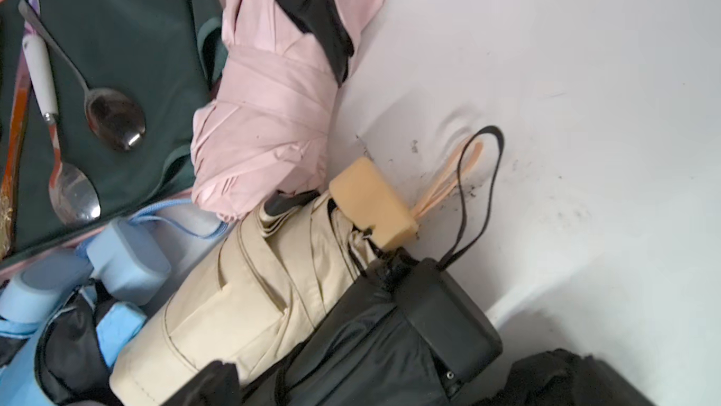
how far is the black strap seen at 491,131 in front of gripper along the direction its pointing
Use a full sentence.
The approach depth from the fingertips to the black strap seen at 491,131 is about 5.5 in.
In the gripper frame, how far must I translate up or down so I'm aligned with the black strap seen at 491,131? Use a full sentence.
Seen from the wrist camera, the black strap seen at 491,131 sits off the gripper axis vertically, at 0.6 in up.
Does the black strap seen at 491,131 lie left or right of the jaws? Use a full sentence.
Horizontally, the black strap seen at 491,131 is offset from the gripper to the right.
